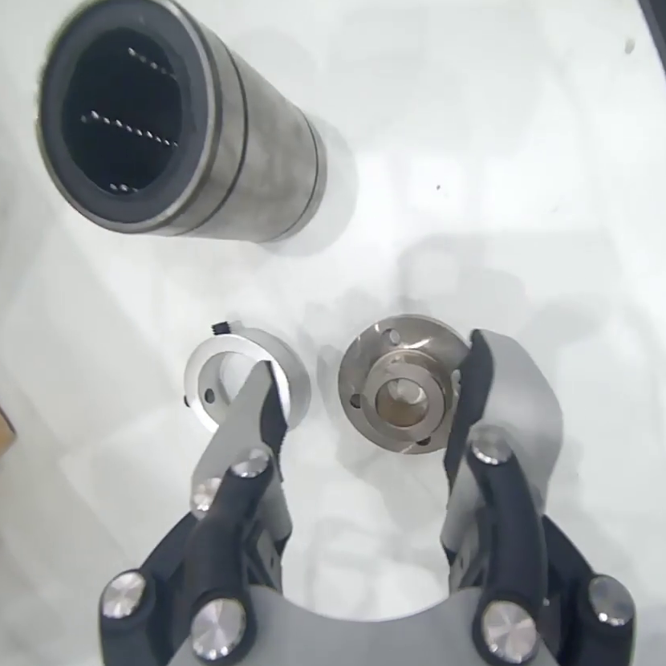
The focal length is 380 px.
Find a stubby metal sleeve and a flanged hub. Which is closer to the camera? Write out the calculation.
Stubby metal sleeve: pixel (200, 143), depth ≈ 8.0 cm
Flanged hub: pixel (400, 395), depth ≈ 13.1 cm
Comparison: 8.0 < 13.1
Closer to the camera: stubby metal sleeve
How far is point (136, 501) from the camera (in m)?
0.21
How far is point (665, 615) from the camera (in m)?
0.74
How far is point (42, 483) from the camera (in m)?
0.23
